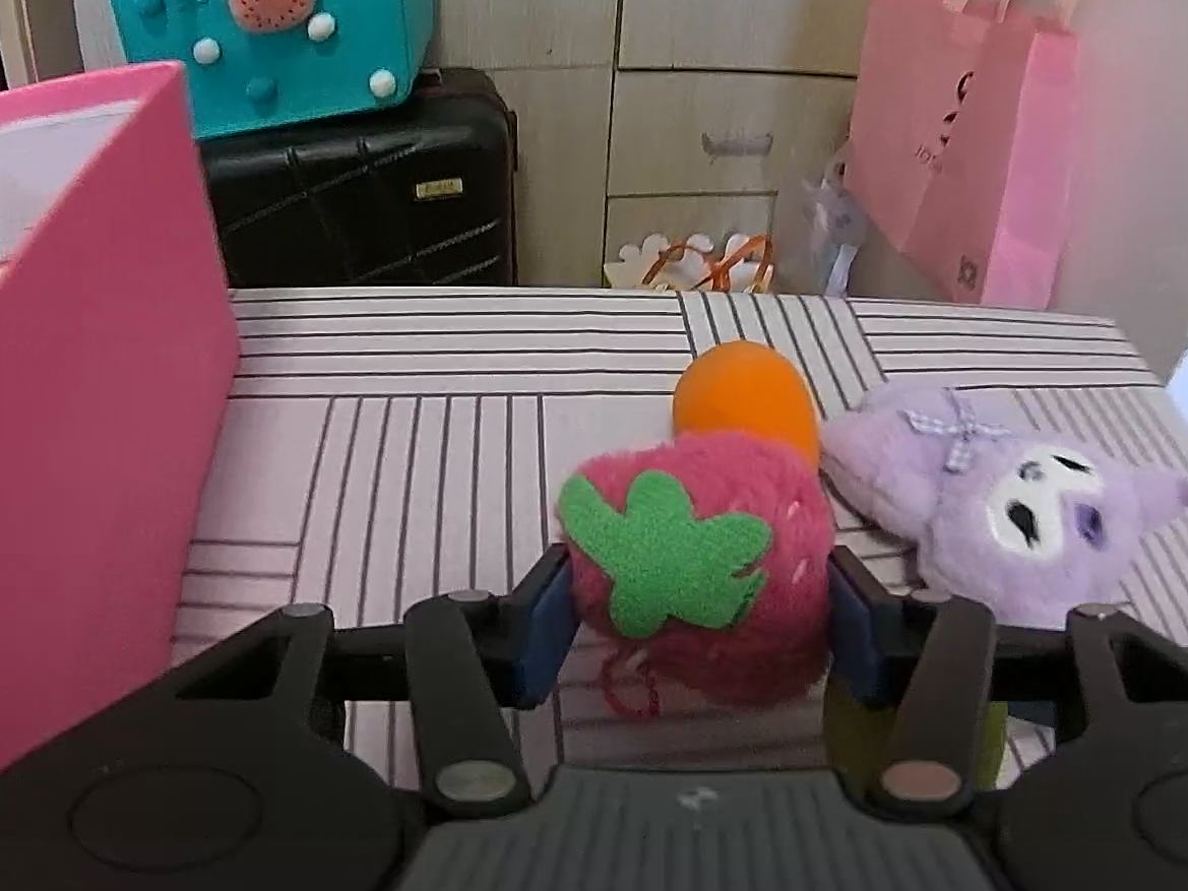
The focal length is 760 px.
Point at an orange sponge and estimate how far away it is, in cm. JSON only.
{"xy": [745, 393], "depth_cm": 21.5}
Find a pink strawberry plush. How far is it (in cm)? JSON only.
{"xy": [694, 561], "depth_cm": 13.7}
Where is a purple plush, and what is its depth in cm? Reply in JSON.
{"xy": [1019, 510], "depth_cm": 19.1}
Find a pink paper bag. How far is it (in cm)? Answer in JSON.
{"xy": [979, 154], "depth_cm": 60.3}
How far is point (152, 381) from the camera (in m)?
0.164
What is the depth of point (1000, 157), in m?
0.568
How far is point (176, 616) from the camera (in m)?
0.166
